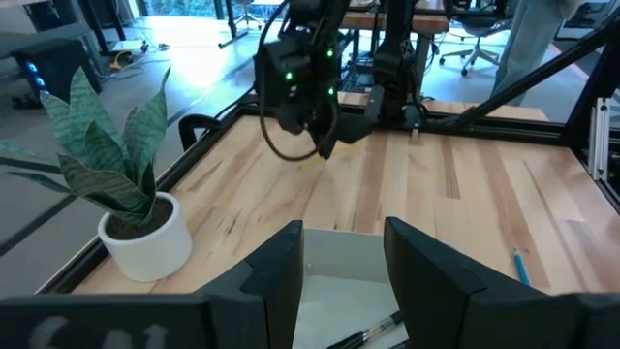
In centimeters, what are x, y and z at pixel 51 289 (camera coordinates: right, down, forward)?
(-31.9, 13.6, 37.9)

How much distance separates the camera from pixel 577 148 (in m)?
0.62

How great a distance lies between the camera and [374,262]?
37.7 cm

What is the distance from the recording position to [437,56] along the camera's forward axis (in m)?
3.65

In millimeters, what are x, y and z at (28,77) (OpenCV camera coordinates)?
(-2399, -848, 2621)

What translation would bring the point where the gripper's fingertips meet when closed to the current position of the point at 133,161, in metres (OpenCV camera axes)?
(-0.214, -0.038, 0.245)

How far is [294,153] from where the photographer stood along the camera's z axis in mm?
651

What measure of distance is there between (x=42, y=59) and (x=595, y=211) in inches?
141.62

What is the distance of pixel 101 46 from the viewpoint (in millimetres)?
3588

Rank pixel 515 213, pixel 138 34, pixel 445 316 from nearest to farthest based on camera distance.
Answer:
pixel 445 316 < pixel 515 213 < pixel 138 34

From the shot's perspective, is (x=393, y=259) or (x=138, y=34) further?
(x=138, y=34)

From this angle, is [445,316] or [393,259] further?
[393,259]

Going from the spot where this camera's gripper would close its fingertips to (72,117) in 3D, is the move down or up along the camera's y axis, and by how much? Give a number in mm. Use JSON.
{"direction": "up", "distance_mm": 83}

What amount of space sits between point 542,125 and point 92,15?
4259 millimetres

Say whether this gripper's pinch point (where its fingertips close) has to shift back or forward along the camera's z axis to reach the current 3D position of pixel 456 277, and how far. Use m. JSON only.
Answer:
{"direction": "back", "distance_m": 0.045}

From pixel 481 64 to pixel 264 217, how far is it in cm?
394.7

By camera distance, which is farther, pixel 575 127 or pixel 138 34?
pixel 138 34

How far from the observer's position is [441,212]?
1.633 feet

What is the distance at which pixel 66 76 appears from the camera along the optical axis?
9.167 feet

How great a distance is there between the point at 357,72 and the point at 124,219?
9.456ft

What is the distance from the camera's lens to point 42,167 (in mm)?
2124

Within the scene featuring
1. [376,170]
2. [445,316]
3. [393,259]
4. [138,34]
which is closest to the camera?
[445,316]

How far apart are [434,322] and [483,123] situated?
0.73 meters

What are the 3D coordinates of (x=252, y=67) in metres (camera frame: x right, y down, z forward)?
(-0.704, -1.276, 3.627)

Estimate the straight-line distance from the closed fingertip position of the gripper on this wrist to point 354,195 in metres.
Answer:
0.43

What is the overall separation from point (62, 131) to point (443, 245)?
39.8 centimetres

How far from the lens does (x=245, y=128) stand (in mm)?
738
